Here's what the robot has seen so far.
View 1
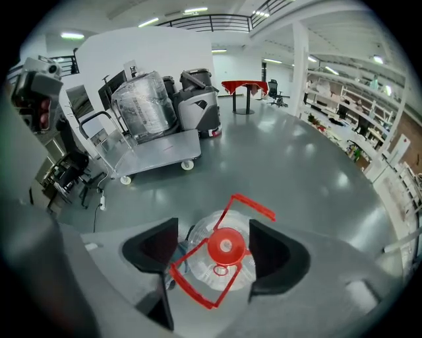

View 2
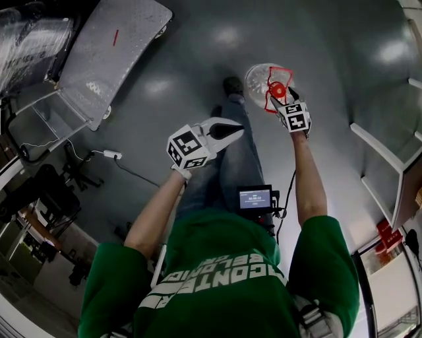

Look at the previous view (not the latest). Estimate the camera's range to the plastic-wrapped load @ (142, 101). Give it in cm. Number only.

96.0

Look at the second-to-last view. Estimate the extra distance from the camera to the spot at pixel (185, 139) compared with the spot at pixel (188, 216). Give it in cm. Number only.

42.0

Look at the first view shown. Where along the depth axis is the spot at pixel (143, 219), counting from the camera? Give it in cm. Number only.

68.5

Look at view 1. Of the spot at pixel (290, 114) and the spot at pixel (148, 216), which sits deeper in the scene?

spot at pixel (290, 114)

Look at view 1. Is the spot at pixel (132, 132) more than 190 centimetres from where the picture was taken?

no

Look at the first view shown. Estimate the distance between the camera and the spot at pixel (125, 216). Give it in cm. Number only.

70.3

